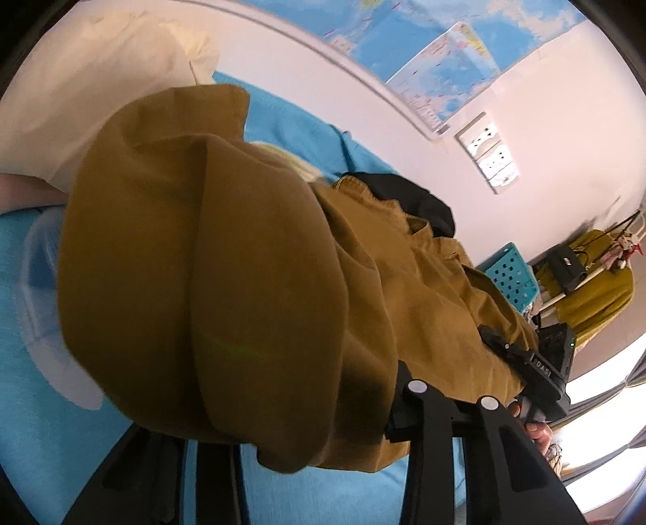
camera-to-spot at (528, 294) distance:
64.2 cm.
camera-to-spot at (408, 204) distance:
41.6 cm.
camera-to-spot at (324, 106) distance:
32.1 cm.
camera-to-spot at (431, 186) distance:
49.4 cm.
